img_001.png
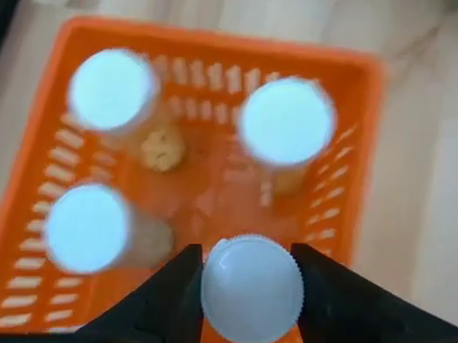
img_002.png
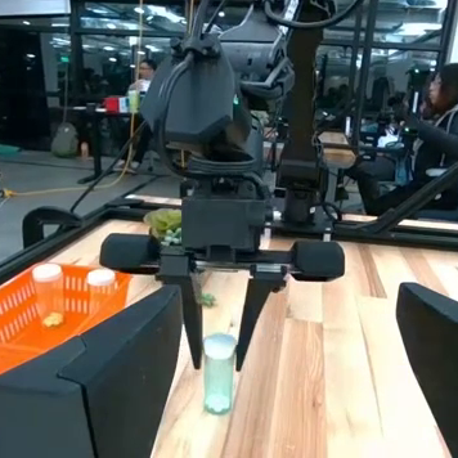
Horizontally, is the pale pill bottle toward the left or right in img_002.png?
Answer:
left
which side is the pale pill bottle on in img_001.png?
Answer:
left
